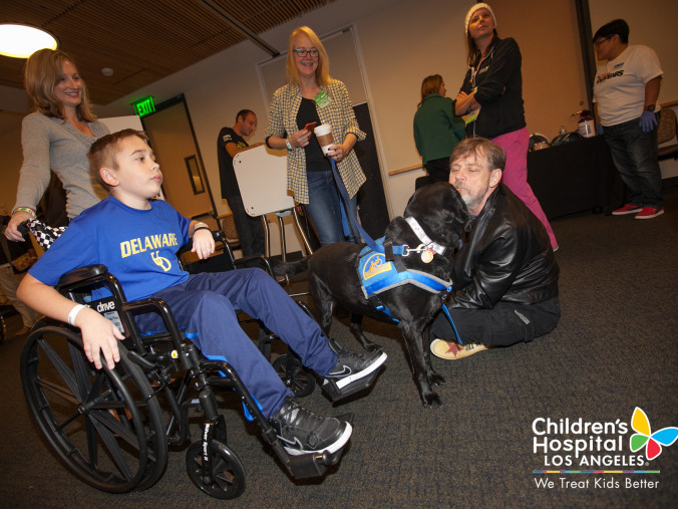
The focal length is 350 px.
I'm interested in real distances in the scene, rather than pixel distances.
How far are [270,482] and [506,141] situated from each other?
296 cm

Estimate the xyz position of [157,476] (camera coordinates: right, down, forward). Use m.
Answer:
(-0.70, 0.86, 1.31)

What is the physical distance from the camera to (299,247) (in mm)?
7286

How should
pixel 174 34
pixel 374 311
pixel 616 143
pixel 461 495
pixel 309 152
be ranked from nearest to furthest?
pixel 461 495, pixel 374 311, pixel 309 152, pixel 616 143, pixel 174 34

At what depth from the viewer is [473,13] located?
2.94 metres

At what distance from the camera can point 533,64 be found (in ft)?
18.6

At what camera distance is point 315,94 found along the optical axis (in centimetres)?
259

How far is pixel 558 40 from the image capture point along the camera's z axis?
5.45 m

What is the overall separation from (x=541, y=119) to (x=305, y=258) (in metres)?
5.62

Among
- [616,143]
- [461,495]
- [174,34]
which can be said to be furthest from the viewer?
[174,34]

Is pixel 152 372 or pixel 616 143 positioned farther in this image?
pixel 616 143

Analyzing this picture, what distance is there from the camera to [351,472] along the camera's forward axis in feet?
4.46

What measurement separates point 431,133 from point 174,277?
392cm

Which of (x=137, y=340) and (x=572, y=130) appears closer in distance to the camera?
(x=137, y=340)

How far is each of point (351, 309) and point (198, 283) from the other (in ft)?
2.54

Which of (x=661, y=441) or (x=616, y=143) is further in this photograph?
(x=616, y=143)

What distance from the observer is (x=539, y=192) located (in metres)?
4.65

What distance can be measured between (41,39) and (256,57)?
143 inches

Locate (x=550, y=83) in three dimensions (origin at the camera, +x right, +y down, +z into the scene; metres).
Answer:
(3.33, -2.70, 5.63)

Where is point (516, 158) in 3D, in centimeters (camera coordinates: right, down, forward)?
(148, -81, 297)

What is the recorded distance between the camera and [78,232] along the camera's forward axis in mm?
1318

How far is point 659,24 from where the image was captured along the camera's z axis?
4898 mm

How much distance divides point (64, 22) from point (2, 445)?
16.4 ft
